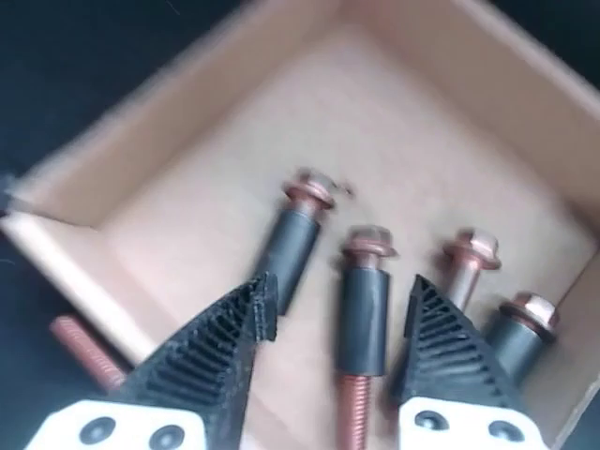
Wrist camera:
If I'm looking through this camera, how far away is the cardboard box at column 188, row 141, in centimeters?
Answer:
Depth: 16.2 cm.
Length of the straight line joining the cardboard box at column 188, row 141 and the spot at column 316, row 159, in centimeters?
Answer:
About 4.9 cm apart.
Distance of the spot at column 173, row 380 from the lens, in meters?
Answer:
I'd estimate 0.087 m.
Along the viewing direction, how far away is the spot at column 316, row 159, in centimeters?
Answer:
Approximately 16.8 cm.
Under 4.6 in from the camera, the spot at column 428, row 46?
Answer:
no
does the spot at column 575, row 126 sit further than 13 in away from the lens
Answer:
no
